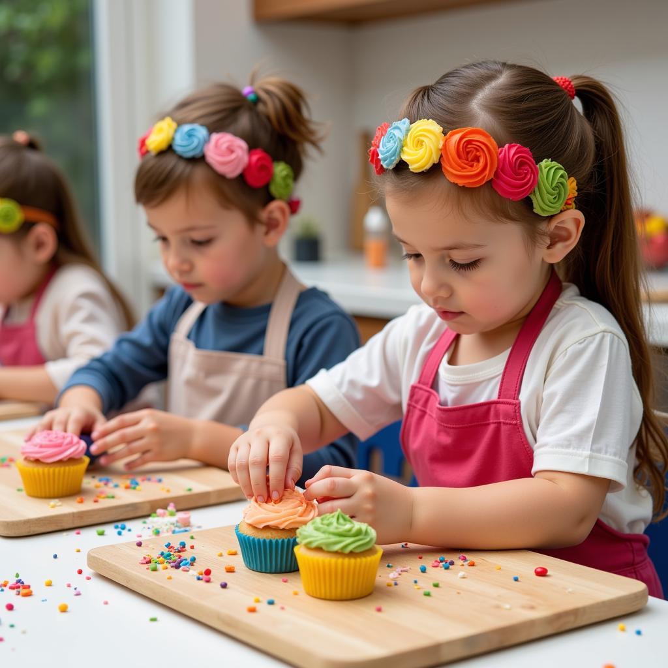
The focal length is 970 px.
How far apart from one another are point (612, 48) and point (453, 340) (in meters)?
1.76

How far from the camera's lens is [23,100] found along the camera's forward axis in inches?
126

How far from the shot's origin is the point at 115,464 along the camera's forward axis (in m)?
1.38

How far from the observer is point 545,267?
46.7 inches

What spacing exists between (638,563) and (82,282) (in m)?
1.38

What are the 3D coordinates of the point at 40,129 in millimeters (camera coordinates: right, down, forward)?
(-982, -683, 3248)

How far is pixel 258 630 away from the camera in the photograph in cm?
77

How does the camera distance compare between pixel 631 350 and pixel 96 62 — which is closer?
pixel 631 350

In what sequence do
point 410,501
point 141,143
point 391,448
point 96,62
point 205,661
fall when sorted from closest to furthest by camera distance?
1. point 205,661
2. point 410,501
3. point 141,143
4. point 391,448
5. point 96,62

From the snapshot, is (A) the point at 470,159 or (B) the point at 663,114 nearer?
(A) the point at 470,159

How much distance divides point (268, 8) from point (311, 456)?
206cm

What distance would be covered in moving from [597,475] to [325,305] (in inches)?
28.4

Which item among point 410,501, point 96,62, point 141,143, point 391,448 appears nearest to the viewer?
point 410,501

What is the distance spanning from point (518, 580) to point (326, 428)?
49 cm

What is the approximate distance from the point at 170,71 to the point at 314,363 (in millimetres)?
1928

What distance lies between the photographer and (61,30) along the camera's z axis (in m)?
3.22

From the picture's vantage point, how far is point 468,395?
122 centimetres

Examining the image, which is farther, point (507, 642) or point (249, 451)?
point (249, 451)

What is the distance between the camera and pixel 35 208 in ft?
7.00

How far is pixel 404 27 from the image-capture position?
3293mm

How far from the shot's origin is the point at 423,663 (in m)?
0.74

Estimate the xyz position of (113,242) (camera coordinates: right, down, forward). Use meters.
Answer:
(-0.76, -0.31, 3.36)

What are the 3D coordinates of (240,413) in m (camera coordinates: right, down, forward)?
(-0.16, 0.14, 1.68)
